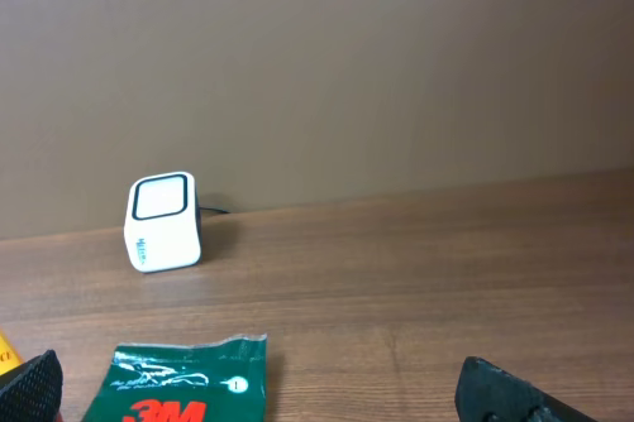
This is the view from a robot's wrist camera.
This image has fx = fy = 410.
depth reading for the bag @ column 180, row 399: 30.6 cm
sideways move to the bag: Left: 6.0 cm
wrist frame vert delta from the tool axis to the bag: Down: 17.4 cm
